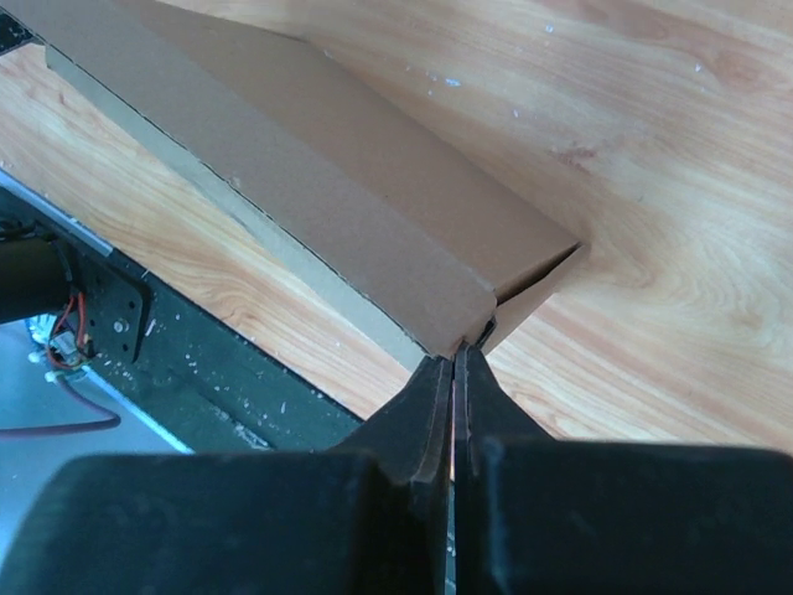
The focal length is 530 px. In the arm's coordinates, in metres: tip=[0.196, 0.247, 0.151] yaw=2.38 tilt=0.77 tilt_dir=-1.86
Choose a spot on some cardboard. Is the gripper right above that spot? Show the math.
Cardboard: pixel (411, 241)
Going straight down, the gripper lands at: (554, 278)
Error right in the image ≈ -0.009 m
Error up in the image ≈ 0.031 m
Image right, in the arm's axes = (cos(yaw), sin(yaw)) = (cos(2.38), sin(2.38)) = (-0.724, 0.690)
Image up, in the arm's axes = (-sin(yaw), cos(yaw)) = (-0.690, -0.724)
Move = error right × image right + error up × image up = -0.009 × (-0.724, 0.690) + 0.031 × (-0.690, -0.724) = (-0.015, -0.029) m
Goal = tip + move = (0.196, 0.247) + (-0.015, -0.029) = (0.181, 0.218) m
Distance to move = √((-0.015)² + (-0.029)²) = 0.033 m
Lined up (within 0.02 m)? 0.033 ≥ 0.02, so no
